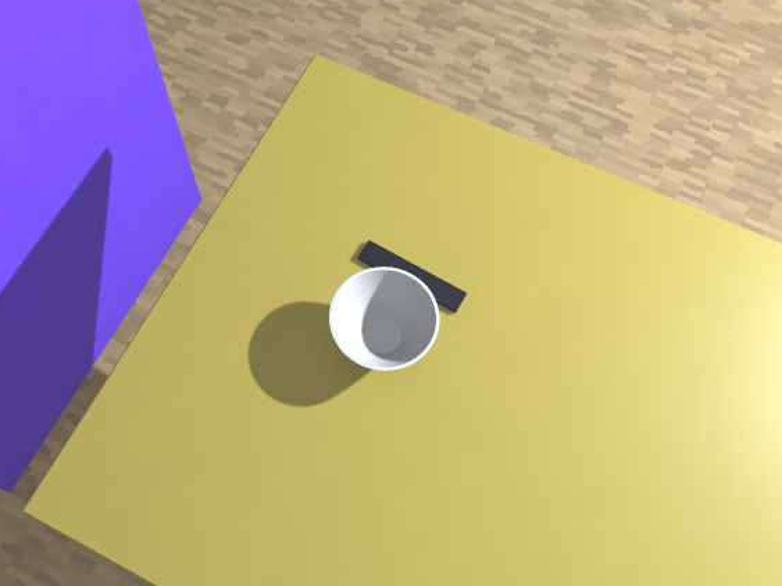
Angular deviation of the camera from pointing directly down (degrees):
23
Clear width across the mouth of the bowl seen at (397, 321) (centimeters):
10.2
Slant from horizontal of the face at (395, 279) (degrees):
62
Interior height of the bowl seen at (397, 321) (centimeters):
5.2
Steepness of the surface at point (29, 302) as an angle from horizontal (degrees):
90
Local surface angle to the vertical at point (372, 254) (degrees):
89
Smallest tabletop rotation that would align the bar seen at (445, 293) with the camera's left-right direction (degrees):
30
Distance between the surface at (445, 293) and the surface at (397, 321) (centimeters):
6.0
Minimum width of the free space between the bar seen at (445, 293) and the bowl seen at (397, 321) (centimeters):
3.1
